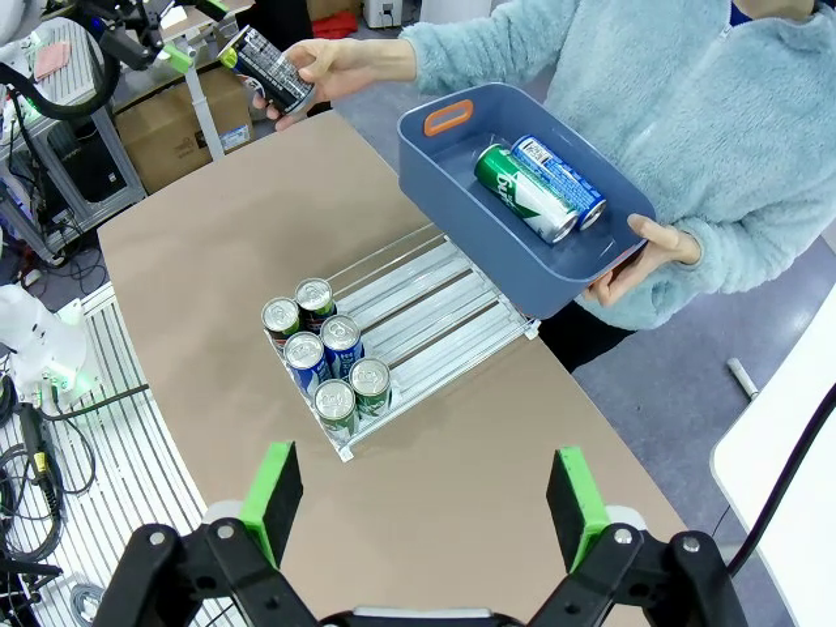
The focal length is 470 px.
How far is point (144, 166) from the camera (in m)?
1.740
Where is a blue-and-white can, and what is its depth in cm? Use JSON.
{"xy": [532, 153], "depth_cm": 53.5}
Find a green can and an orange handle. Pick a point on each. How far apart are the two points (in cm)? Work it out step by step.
Green can: at (500, 173), depth ≈ 52.5 cm
Orange handle: at (453, 114), depth ≈ 55.0 cm
Difference in the image plane ≈ 10.1 cm
Depth difference = 55.0 − 52.5 = 2.5 cm
Total distance = √(difference in the image plane² + depth difference²) = √(10.1² + 2.5²) = 10.4 cm
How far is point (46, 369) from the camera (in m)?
0.725
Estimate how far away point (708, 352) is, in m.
1.816
